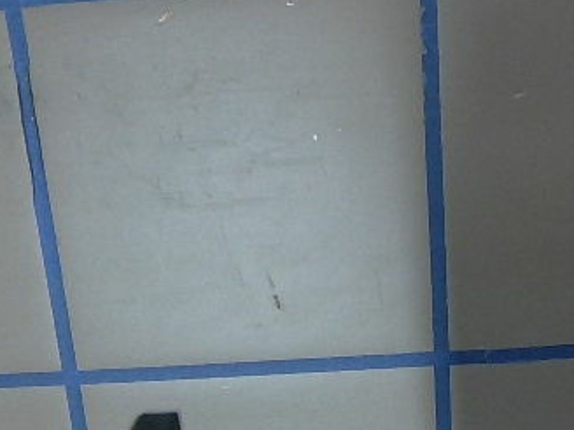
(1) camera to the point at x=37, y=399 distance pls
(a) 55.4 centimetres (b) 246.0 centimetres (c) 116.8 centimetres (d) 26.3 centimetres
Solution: a
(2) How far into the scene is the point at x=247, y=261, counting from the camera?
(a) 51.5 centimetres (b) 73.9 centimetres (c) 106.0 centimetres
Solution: a
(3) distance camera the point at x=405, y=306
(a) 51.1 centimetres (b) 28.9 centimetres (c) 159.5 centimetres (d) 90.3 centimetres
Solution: a
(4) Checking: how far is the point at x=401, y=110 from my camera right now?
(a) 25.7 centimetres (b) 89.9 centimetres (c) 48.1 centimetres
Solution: c
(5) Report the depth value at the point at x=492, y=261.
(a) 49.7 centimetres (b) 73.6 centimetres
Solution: a
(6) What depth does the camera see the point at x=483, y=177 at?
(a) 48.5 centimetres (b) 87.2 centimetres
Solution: a
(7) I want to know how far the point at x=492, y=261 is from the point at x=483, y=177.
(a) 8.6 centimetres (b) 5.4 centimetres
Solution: b
